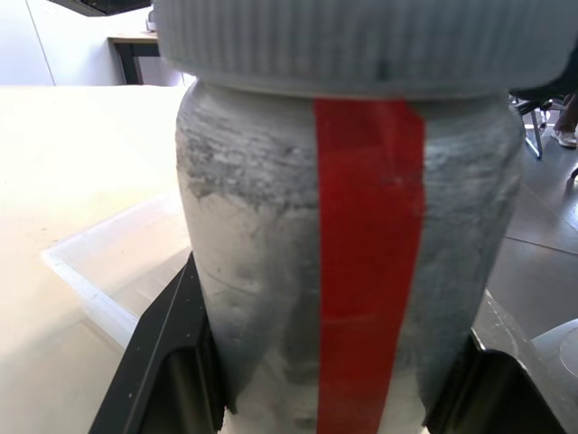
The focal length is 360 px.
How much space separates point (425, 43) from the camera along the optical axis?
43 millimetres

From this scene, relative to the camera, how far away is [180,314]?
0.207 feet

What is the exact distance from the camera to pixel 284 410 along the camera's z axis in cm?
6.1

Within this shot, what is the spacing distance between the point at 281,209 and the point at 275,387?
0.099ft

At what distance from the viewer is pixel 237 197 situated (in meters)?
0.05

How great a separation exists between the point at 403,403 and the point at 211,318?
0.117 feet

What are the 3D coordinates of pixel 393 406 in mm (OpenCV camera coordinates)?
(18, 32, 60)

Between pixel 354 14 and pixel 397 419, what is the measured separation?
0.06m

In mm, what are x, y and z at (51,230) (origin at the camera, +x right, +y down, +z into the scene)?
(-175, 9, 263)

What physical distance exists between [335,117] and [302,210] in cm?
1.4

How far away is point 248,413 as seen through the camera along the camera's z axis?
6.6 centimetres

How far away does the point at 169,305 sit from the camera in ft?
0.22

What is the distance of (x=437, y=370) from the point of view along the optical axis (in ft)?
0.20

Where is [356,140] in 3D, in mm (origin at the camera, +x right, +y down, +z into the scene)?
(9, -10, 49)

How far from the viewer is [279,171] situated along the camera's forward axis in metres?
0.05

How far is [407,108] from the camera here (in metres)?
0.05

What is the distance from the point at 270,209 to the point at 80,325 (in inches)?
7.28

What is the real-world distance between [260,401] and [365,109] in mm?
51

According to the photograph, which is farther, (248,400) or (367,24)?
(248,400)
